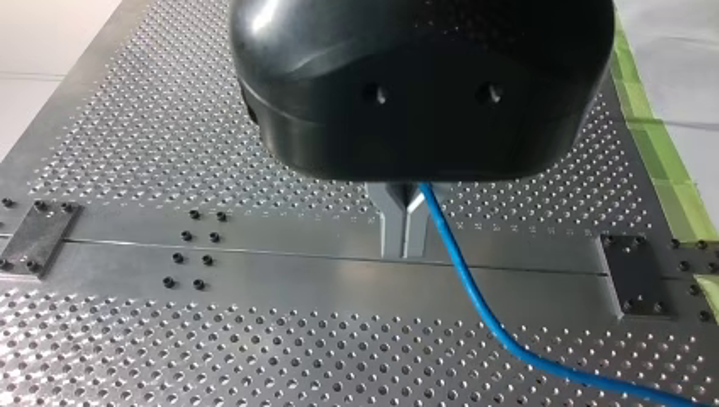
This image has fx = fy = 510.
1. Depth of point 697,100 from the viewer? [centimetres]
74.0 centimetres
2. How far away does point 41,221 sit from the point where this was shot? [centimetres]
56.0 centimetres
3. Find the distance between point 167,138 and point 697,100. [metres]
0.737 metres
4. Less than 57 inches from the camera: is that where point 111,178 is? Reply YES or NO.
YES
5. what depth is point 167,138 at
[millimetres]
659 millimetres
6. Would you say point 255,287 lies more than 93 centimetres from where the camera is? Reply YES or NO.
NO
